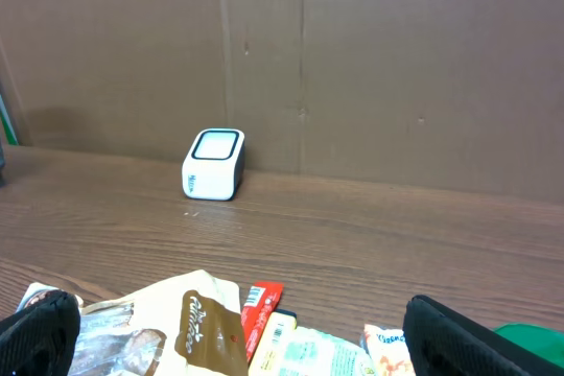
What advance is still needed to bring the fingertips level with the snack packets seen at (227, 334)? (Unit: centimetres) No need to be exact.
14
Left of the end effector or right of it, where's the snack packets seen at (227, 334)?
left
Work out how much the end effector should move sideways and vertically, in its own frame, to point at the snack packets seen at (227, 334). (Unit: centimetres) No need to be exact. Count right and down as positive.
[-1, 16]
